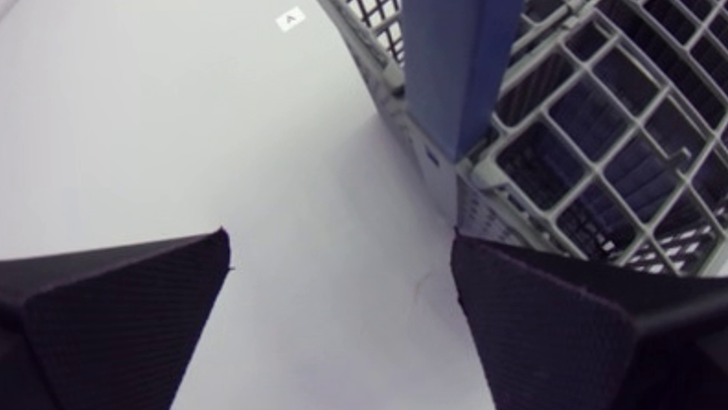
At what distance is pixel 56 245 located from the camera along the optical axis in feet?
0.863

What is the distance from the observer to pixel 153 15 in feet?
0.951

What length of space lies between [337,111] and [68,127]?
240 millimetres

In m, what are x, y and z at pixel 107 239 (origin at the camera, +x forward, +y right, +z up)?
(0.252, -0.178, -0.031)

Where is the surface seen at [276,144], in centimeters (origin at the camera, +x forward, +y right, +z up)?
(24.0, -5.1, 3.5)

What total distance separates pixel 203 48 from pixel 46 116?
183 millimetres

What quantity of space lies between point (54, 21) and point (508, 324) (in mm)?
496

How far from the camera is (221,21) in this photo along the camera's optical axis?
271 mm

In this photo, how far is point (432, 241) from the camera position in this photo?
0.210 metres

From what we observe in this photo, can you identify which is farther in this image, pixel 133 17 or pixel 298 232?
pixel 133 17

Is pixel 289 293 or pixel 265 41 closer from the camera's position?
pixel 289 293

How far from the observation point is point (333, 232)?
0.222 m

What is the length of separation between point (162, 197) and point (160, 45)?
0.125 meters

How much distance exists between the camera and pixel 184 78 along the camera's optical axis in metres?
0.266

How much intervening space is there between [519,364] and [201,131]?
23.8 cm

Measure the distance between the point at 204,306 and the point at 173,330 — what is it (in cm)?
1.6

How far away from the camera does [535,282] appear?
6.6 cm

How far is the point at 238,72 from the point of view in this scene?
0.257 metres

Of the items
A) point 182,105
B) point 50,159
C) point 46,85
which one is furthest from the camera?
point 46,85

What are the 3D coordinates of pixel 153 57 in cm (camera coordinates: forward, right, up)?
(27.8, -16.4, 10.8)

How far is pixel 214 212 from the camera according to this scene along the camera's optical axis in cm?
23.9

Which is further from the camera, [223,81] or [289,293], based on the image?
[223,81]

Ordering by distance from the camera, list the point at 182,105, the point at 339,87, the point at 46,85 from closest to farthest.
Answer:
the point at 339,87 → the point at 182,105 → the point at 46,85
